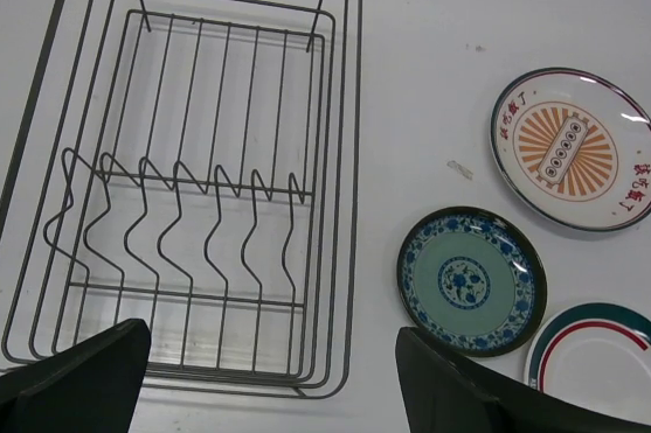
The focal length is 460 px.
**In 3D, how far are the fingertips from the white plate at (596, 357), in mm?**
~427 mm

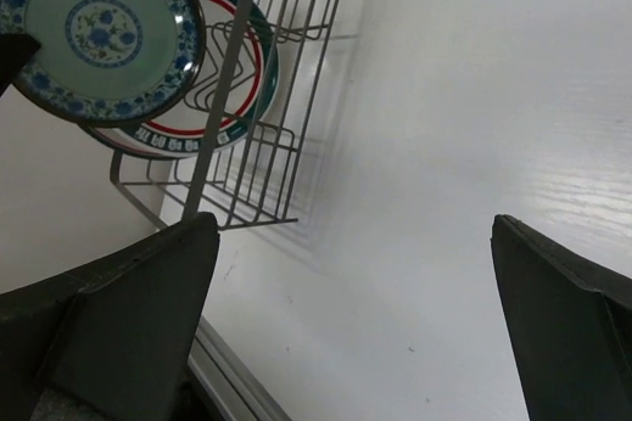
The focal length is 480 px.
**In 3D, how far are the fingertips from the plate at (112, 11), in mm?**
~327 mm

